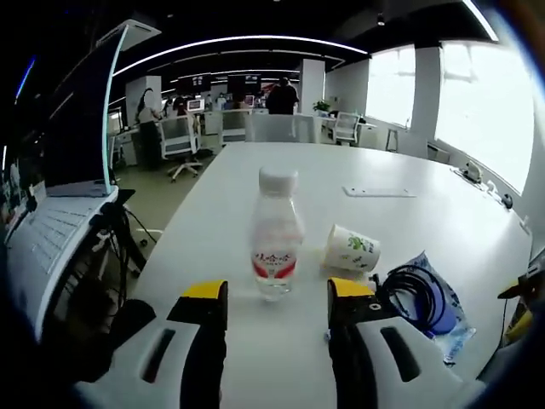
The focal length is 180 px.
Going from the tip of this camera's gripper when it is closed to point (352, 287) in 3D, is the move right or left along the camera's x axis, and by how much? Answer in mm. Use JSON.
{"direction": "right", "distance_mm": 46}

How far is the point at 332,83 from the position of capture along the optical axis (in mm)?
5305

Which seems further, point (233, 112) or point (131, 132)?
point (131, 132)

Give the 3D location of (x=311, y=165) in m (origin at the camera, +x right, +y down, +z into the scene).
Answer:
(0.124, -0.141, 0.662)

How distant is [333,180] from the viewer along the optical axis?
1.845 feet

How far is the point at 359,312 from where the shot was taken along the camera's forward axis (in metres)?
0.069

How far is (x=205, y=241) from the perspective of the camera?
30.8 cm

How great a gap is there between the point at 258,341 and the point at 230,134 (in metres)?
2.498

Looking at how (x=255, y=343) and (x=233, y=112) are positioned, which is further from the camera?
(x=233, y=112)

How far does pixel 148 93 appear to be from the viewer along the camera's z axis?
232.9cm

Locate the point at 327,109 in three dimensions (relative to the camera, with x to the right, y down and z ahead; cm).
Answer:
(98.8, -188.7, 319.0)

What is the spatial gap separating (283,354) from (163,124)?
2628mm

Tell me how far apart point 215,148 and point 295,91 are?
1.879m

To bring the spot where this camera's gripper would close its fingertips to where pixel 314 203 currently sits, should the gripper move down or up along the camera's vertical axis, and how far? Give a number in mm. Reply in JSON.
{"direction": "up", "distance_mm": 50}

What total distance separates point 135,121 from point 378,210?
13.604 ft

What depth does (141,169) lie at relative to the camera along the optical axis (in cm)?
269.2

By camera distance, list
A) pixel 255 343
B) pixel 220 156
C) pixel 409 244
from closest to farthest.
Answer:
pixel 255 343, pixel 409 244, pixel 220 156

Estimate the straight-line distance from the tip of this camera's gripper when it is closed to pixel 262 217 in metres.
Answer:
0.048

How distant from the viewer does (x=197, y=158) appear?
282.4 centimetres

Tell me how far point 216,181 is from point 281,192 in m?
0.430

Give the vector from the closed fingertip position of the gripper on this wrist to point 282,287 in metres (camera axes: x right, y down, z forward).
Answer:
(0.007, 0.050, 0.074)

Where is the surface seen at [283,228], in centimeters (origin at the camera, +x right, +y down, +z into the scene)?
(0.5, 2.2, 15.6)

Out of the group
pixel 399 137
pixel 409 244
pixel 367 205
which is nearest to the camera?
pixel 409 244

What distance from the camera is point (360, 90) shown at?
383.2cm

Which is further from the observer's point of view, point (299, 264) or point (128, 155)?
point (128, 155)

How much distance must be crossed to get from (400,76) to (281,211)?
4.181 metres

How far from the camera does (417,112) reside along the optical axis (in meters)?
2.117
